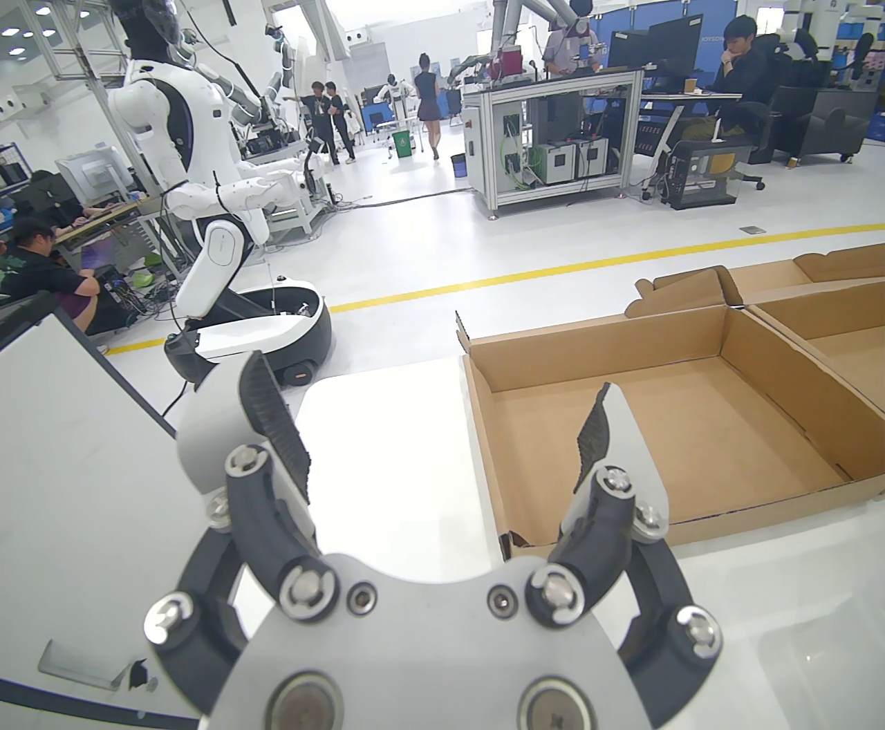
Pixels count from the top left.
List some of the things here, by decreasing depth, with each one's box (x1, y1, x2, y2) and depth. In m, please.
1. green trash bin: [392, 130, 412, 158]; 5.316 m
2. white humanoid robot: [373, 73, 416, 121]; 5.103 m
3. blue trash bin: [451, 153, 467, 178]; 4.135 m
4. black computer monitor: [607, 30, 652, 68]; 2.405 m
5. black office chair: [720, 102, 774, 190]; 2.187 m
6. white desk: [641, 92, 742, 192]; 2.170 m
7. black computer monitor: [648, 15, 703, 77]; 2.015 m
8. white humanoid robot: [110, 0, 331, 385]; 0.994 m
9. open cardboard box: [459, 305, 885, 557]; 0.312 m

